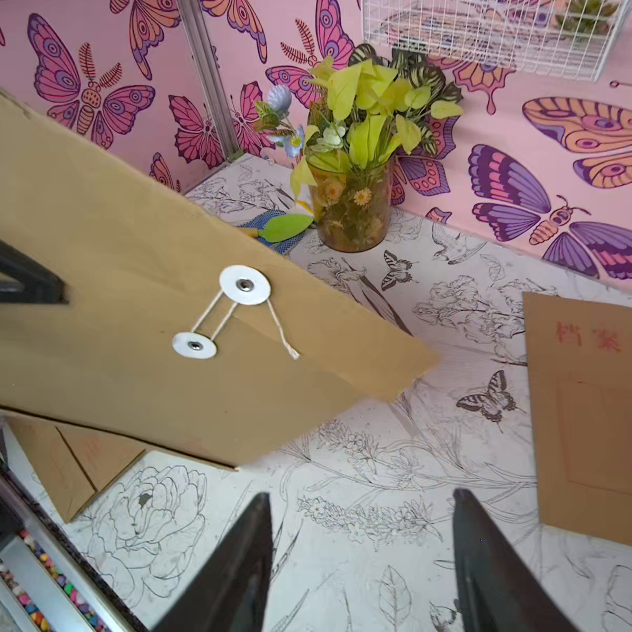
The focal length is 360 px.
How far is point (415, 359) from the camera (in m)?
0.21
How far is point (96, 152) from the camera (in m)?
0.13
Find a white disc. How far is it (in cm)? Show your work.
Position in the image: (245, 286)
Edges: (219, 277), (269, 293)
Size in the image = sqrt((269 - 219)^2 + (293 - 277)^2) = 52 px
Physical size ≈ 2.5 cm
Distance = focal length * physical size / size in the image = 360 * 2.5 / 52 = 17.3 cm
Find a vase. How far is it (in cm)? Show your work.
Position in the image: (351, 198)
Edges: (350, 172), (355, 252)
Size in the image = sqrt((355 - 350)^2 + (252 - 172)^2) = 80 px
Physical size ≈ 13.9 cm
Distance = focal length * physical size / size in the image = 360 * 13.9 / 80 = 62.5 cm
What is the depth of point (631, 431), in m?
0.46
